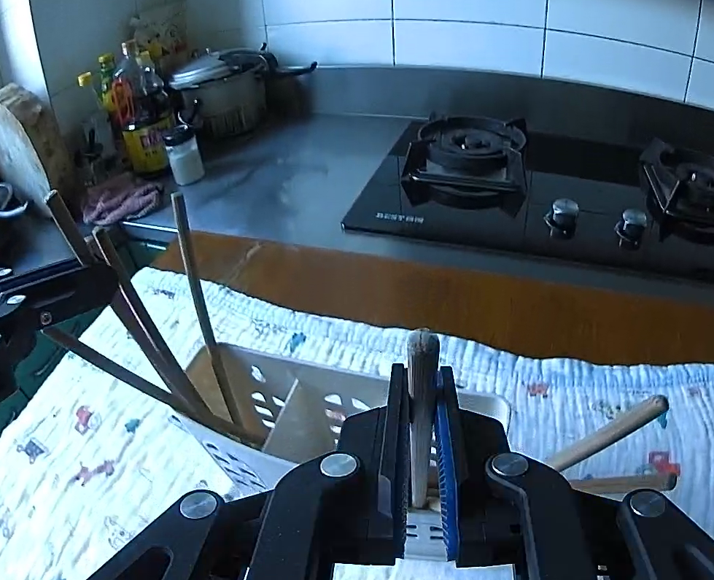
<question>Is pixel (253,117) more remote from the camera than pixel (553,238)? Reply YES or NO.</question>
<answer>YES</answer>
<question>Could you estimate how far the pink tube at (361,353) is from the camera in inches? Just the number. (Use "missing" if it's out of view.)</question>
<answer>missing</answer>
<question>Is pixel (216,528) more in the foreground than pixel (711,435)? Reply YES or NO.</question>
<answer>YES</answer>
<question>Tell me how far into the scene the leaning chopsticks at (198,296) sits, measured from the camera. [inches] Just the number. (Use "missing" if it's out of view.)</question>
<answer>10.5</answer>
